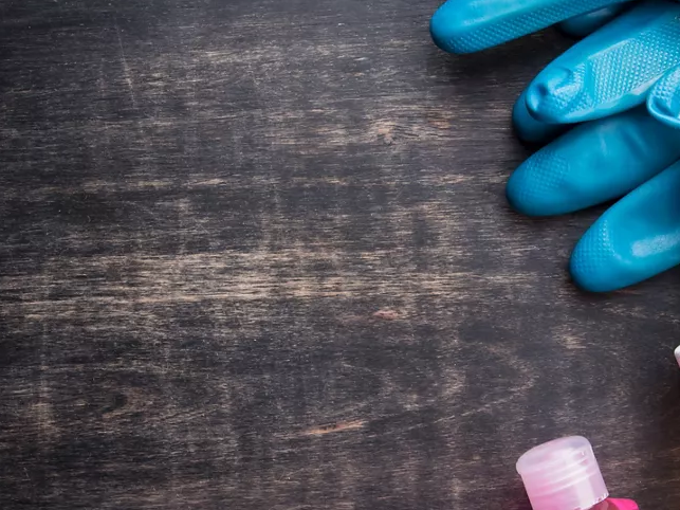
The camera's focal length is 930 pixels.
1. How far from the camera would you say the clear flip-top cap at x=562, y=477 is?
32.2 cm.
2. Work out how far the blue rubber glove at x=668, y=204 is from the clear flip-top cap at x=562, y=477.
11.8 cm.
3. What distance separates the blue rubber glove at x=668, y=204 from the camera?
35.8 cm.
